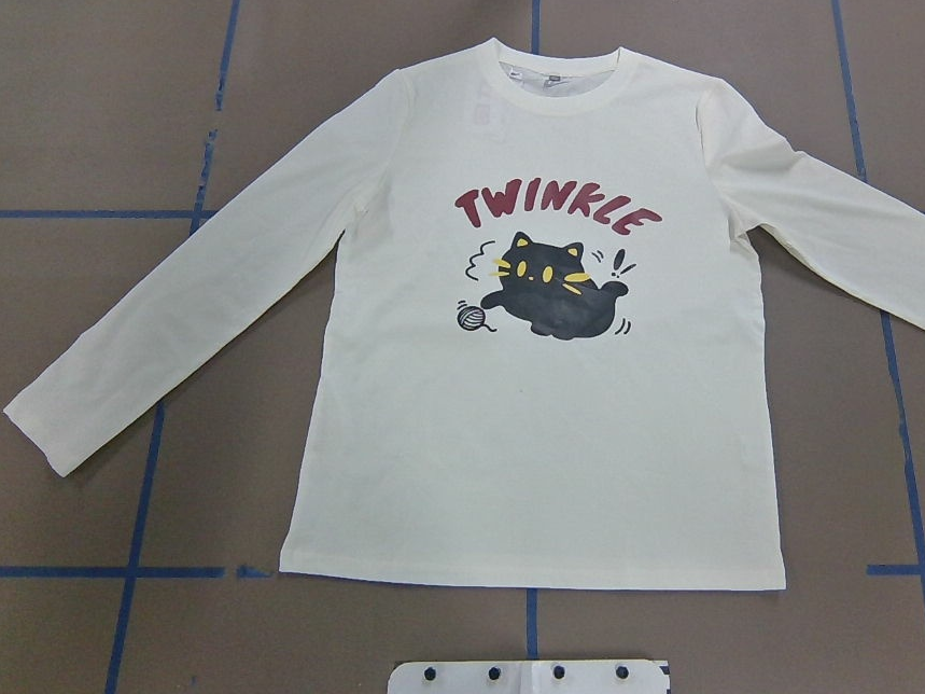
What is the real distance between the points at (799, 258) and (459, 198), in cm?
40.6
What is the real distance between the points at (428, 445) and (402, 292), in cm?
17.8
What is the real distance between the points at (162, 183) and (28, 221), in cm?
15.7
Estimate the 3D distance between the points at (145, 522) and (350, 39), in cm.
62.7
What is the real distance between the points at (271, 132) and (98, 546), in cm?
50.3
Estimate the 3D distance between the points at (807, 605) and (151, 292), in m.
0.78
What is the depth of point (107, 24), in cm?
98.7
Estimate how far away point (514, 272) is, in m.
0.87
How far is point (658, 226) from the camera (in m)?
0.90
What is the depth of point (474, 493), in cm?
78.4
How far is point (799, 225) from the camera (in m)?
0.90
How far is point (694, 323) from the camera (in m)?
0.85
